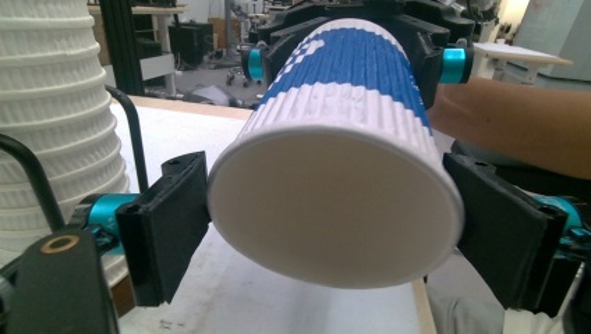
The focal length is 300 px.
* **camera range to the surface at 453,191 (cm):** 7.1
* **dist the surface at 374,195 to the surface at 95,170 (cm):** 15.8
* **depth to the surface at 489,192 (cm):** 7.6
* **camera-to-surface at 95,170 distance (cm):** 16.5
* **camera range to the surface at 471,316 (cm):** 30.0
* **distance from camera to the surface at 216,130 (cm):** 48.8
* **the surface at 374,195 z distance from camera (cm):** 7.4
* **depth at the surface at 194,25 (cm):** 378.0
